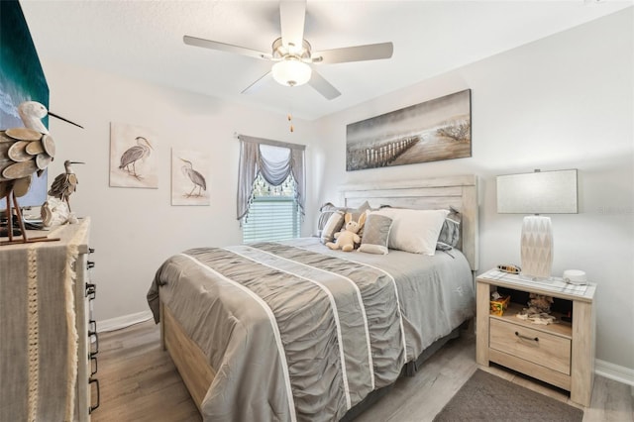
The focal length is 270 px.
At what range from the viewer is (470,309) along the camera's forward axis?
92.3 inches

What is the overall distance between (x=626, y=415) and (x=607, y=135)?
1.79 meters

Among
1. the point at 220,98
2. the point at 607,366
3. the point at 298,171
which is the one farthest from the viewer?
the point at 298,171

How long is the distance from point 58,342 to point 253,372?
65cm

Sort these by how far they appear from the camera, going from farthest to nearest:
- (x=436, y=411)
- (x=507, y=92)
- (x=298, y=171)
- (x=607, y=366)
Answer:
(x=298, y=171), (x=507, y=92), (x=607, y=366), (x=436, y=411)

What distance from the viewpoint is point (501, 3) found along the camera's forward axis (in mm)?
1849

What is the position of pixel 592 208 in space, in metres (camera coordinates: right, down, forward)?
(2.02, -0.02, 1.99)

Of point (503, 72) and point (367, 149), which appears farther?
point (367, 149)

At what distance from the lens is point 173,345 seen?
196cm

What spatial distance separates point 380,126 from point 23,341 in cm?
346

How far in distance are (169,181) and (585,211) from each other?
3838 millimetres

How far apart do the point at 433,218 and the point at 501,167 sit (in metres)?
0.77

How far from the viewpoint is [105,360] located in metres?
2.16

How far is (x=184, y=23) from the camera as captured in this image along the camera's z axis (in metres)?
2.02

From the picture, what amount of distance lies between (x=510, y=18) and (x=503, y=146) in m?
0.98

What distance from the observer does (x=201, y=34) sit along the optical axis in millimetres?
2148

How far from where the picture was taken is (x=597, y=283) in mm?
1980

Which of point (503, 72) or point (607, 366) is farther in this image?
point (503, 72)

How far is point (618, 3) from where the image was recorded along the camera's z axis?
1.85 metres

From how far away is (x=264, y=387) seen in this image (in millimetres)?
1110

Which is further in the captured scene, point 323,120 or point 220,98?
point 323,120

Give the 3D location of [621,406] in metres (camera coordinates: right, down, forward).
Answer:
(1.83, 1.17, 1.63)

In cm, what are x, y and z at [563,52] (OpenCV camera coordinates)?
(193, -125, 213)
